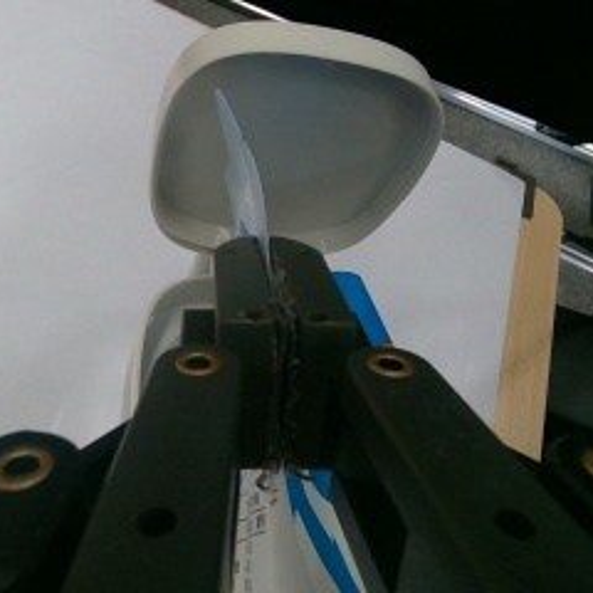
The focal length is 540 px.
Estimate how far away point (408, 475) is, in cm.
6.1
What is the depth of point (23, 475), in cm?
6.2
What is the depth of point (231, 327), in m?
0.087
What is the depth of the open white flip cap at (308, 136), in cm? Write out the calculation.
Physical size ≈ 7.3 cm
Edge pixels: (159, 134), (441, 139)
Size in pixels = √((441 − 159)² + (139 − 134)²) = 282 px
Depth = focal length × physical size / size in pixels = 540 × 7.3 / 282 = 14.0 cm
